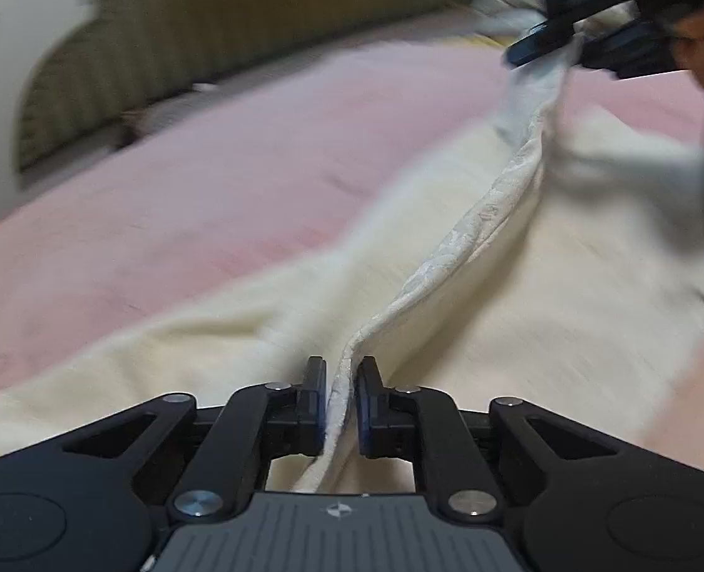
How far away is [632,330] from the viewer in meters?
0.165

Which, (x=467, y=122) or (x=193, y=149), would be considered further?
(x=193, y=149)

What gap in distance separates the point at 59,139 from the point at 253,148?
1.073m

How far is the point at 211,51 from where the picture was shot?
129.6 centimetres

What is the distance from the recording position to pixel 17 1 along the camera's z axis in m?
0.914

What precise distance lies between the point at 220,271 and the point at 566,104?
325mm

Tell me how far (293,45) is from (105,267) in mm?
1396

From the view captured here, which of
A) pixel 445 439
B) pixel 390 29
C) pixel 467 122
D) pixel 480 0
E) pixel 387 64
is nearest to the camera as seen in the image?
pixel 445 439

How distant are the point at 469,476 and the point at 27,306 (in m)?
0.339

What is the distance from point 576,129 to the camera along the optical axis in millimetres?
307

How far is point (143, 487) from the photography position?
6.6 cm

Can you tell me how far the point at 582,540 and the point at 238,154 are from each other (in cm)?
44.4

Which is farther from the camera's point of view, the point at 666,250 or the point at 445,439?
the point at 666,250

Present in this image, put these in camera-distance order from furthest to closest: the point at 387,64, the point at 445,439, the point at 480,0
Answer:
the point at 480,0
the point at 387,64
the point at 445,439

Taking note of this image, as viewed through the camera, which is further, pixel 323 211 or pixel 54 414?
pixel 323 211

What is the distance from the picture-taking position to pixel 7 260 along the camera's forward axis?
0.383m

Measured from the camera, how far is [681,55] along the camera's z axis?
17.7 centimetres

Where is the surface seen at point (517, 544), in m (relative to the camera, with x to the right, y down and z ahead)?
(0.023, 0.037, 0.055)

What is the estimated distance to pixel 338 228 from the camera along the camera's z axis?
269 mm

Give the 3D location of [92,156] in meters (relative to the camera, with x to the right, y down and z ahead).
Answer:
(-0.796, -0.388, 1.233)

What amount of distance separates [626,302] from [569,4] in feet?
0.539

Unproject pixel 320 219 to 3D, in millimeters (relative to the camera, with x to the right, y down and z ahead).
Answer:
(-19, -41, 282)

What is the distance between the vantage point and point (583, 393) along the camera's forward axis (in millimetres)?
150
